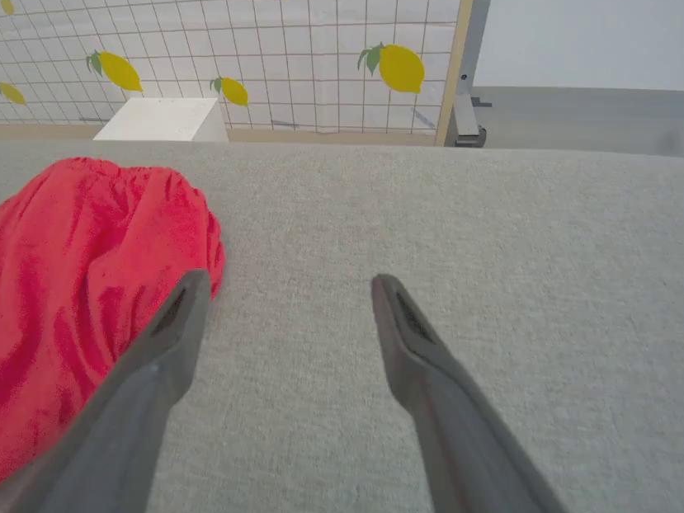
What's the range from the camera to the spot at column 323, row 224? Along the camera's viewing axis, the spot at column 323, row 224 is 10.7 in out.
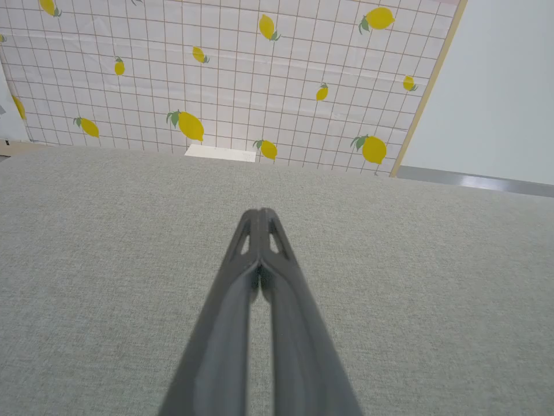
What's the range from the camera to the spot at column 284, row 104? Along the camera's viewing axis, the spot at column 284, row 104 is 32.2 in out.
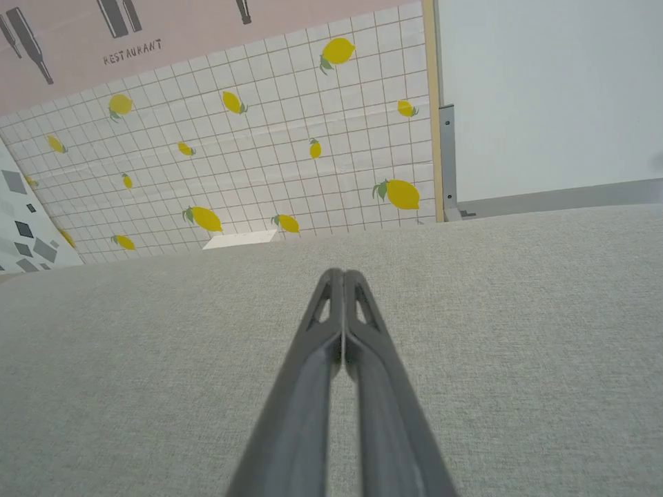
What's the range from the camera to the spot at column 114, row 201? Along the camera's viewing axis, the spot at column 114, row 201 is 40.8 in out.
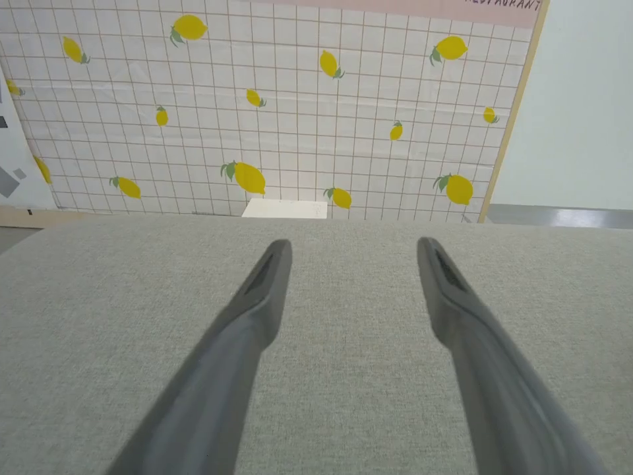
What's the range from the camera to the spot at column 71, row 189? Along the camera's viewing axis, the spot at column 71, row 189 is 36.4 in out.
